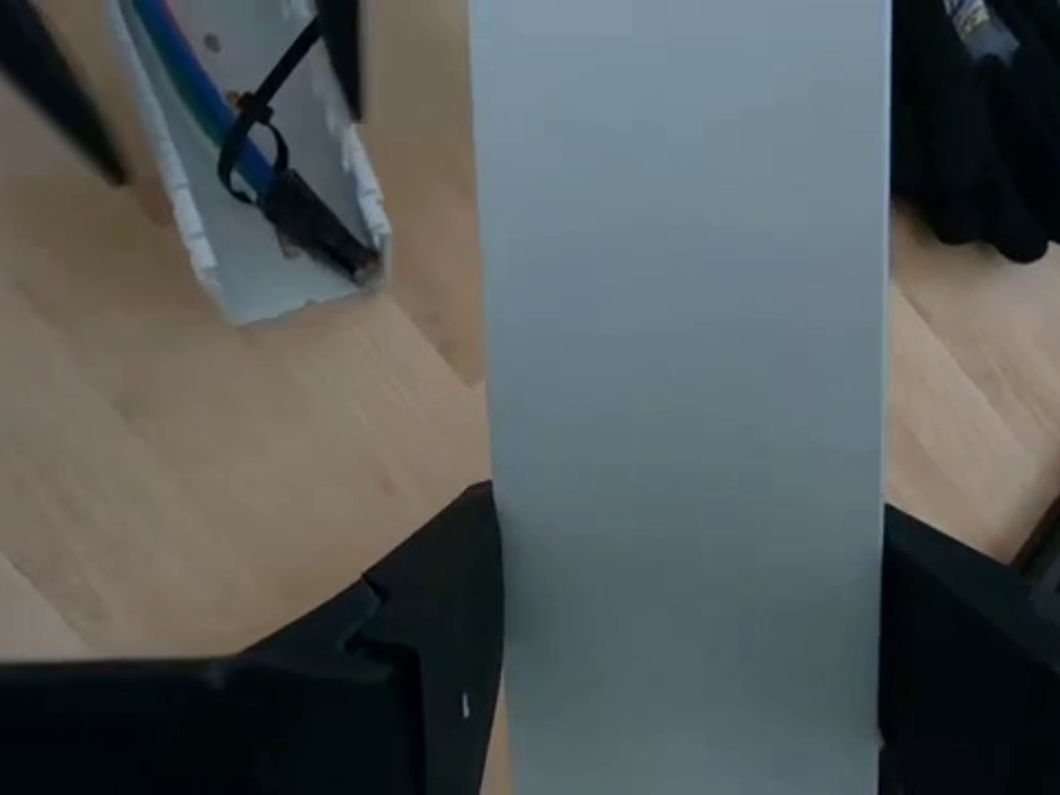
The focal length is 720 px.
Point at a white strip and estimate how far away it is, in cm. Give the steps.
Location: (679, 332)
Endpoints: (489, 397), (884, 397)
Span in the image = 884 − 489 = 395 px
True span ≈ 4.8 cm
Distance from the camera = focal length × true span / span in the image = 720 × 4.8 / 395 = 8.7 cm
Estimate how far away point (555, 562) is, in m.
0.092
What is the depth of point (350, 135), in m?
0.247
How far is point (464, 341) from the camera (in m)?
0.252
